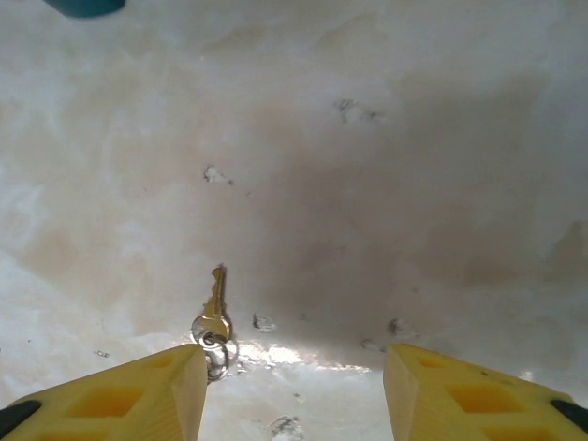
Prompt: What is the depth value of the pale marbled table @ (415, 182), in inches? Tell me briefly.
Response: Along the camera's viewing axis, the pale marbled table @ (415, 182) is 5 inches out.

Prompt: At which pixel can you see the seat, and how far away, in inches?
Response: I'd need a view that shows the seat, and this one doesn't.

